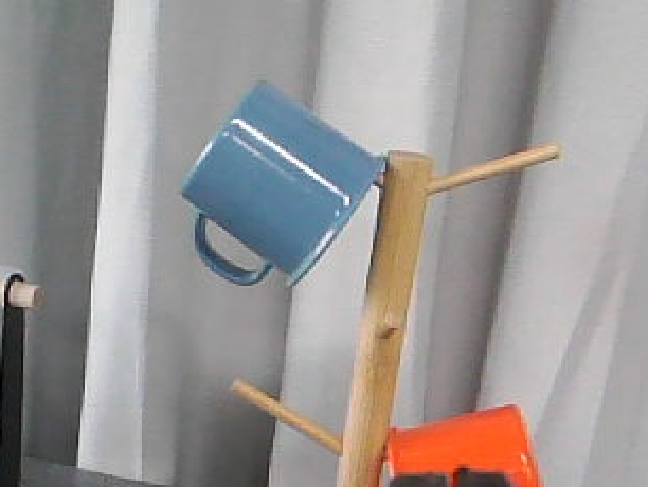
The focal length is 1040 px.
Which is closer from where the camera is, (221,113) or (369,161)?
(369,161)

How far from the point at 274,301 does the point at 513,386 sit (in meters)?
0.177

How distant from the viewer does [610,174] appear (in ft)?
1.962

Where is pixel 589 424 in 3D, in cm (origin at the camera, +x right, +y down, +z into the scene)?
(16.7, 11.4, 63.9)

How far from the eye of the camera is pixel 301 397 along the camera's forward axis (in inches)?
27.94

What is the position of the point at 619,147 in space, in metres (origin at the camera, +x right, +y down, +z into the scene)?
(0.171, -0.056, 0.593)

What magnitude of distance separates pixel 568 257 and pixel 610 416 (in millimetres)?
109

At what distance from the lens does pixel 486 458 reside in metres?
0.491

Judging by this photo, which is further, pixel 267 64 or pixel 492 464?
pixel 267 64

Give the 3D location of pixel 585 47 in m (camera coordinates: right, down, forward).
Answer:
(0.149, -0.112, 0.590)

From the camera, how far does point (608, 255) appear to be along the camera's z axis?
0.609 meters

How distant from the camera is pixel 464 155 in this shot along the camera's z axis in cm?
64.3

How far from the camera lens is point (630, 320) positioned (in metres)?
0.621

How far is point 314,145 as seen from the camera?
45.7cm

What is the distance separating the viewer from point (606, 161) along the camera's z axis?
0.598m

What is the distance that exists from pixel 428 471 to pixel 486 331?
19.8cm

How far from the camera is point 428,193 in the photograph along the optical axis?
1.558ft

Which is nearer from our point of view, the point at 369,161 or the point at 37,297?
the point at 369,161

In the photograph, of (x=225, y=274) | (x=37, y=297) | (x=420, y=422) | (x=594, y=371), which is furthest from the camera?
(x=420, y=422)

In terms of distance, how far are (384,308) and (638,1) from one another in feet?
0.782

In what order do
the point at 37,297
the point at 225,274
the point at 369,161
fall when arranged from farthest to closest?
the point at 37,297, the point at 225,274, the point at 369,161

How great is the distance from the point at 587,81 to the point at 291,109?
0.687 ft

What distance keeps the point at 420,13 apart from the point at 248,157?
0.203 metres
